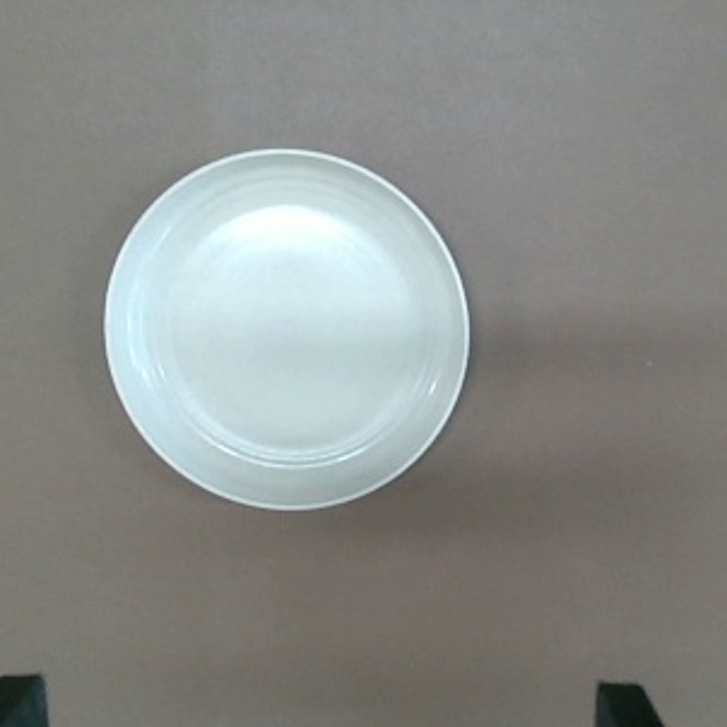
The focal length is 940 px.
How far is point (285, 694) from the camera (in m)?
0.57
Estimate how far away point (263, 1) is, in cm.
49.6
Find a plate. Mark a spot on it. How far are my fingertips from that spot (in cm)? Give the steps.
Where the fingertips would meet: at (329, 701), depth ~ 16.4 cm
Plate: at (285, 299), depth ~ 52.1 cm
Forward = object depth - fingertip depth = 52.1 - 16.4 = 35.7 cm
Right of the fingertips ~ -4.8 cm
Down from the fingertips ~ -9.5 cm
Straight-line distance = sqrt(forward**2 + right**2 + down**2) = sqrt(35.7**2 + (-4.8)**2 + (-9.5)**2) = 37.3 cm
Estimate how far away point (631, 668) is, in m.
0.56
